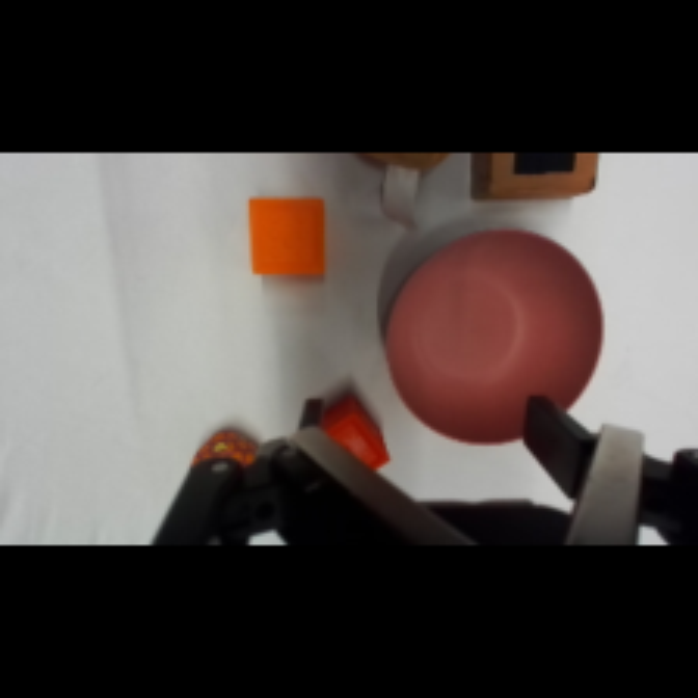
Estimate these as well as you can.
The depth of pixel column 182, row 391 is 35.6cm.
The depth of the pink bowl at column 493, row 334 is 35.6cm.
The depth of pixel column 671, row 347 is 37.3cm.
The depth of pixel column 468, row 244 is 29.6cm.
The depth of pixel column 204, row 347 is 34.9cm.
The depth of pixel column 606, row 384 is 37.8cm.
